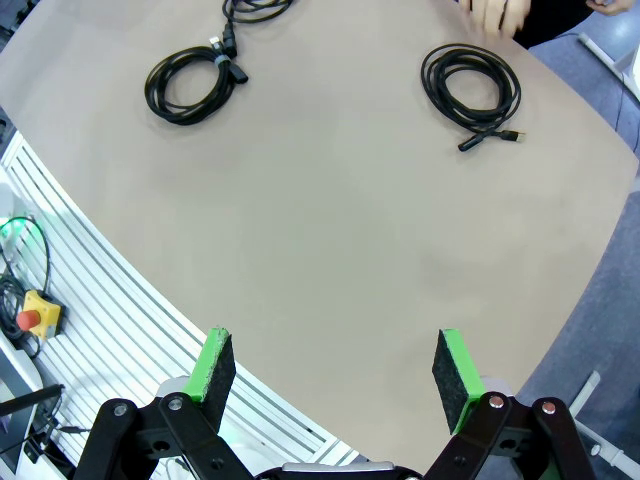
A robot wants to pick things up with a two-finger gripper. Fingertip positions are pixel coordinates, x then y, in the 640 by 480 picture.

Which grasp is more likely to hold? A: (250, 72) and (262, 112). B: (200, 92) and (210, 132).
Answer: B

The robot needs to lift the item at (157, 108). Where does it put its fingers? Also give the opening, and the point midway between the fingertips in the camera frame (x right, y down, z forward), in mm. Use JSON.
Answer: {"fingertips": [[145, 74], [185, 79]], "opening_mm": 75, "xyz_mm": [-227, -247, 454]}

